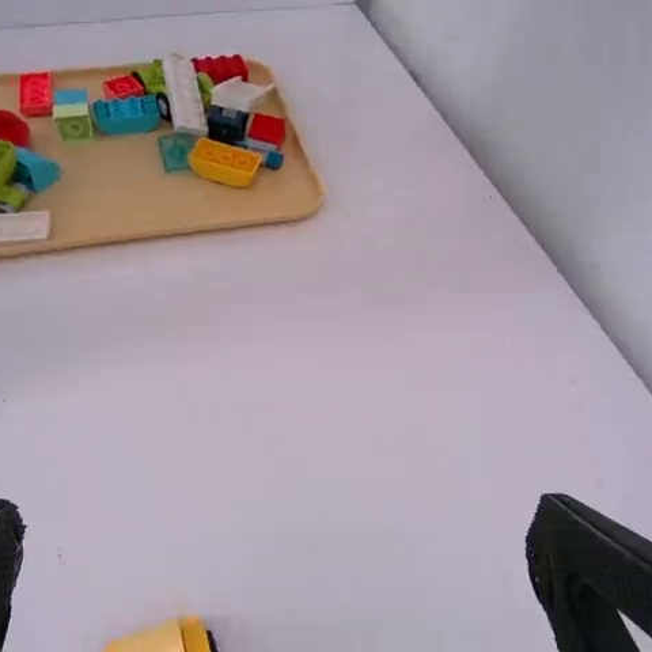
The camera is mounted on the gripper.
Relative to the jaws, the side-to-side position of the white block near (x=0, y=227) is 0.23 meters to the left.
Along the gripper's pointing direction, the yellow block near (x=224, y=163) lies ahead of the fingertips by 0.45 meters.
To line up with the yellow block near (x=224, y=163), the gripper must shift left.
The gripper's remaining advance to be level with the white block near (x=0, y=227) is 0.36 meters.
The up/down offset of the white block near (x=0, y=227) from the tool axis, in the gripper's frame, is 0.04 meters down.
